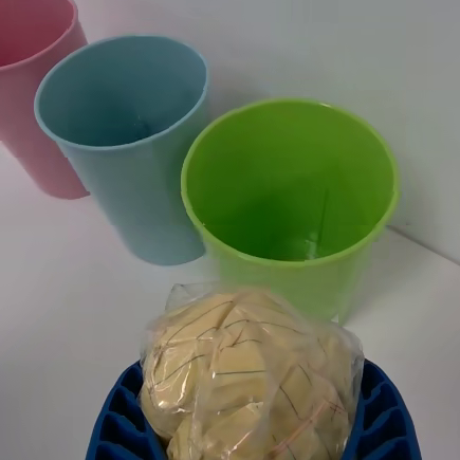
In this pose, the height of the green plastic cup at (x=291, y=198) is 216 mm.
